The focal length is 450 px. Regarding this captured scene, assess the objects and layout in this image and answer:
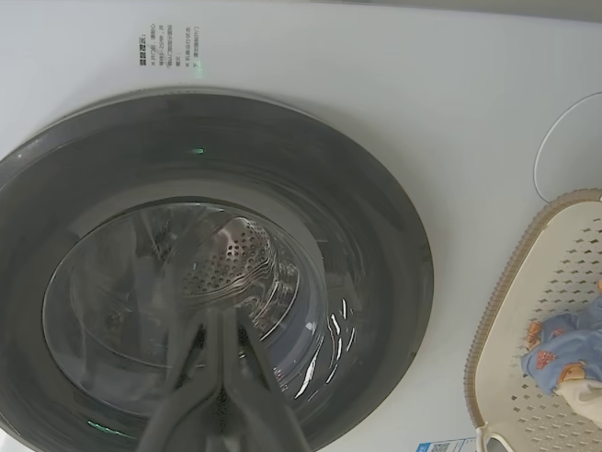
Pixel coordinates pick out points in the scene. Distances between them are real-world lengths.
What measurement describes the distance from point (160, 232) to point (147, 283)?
67 mm

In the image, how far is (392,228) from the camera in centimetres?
43.6

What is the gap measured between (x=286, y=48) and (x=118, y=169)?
16.8 centimetres

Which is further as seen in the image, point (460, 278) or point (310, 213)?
point (460, 278)

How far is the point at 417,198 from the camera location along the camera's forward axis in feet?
1.580

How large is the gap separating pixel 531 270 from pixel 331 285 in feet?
0.676

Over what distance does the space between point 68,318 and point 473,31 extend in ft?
1.509

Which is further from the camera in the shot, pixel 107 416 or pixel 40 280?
pixel 107 416

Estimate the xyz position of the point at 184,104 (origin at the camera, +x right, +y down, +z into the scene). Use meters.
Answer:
(-0.086, -0.089, 0.336)

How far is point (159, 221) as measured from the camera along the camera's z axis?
44.2 centimetres

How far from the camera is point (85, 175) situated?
34.4 centimetres

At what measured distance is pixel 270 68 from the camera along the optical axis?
39.4 cm

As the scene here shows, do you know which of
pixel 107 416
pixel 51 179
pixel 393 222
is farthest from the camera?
pixel 107 416

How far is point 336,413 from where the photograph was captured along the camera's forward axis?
54.2 centimetres

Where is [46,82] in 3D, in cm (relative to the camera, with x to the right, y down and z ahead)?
(-20.3, -11.7, 34.7)

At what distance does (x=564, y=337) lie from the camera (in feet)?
1.602

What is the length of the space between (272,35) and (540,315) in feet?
1.356

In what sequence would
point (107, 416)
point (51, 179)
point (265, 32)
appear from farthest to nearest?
point (107, 416), point (265, 32), point (51, 179)

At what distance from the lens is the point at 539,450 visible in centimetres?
51.9

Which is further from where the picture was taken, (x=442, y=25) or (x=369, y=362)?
(x=369, y=362)

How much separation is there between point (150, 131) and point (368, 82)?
0.633ft

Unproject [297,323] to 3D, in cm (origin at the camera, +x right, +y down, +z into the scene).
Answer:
(-0.5, 11.7, 54.9)

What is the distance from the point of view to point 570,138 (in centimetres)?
50.1
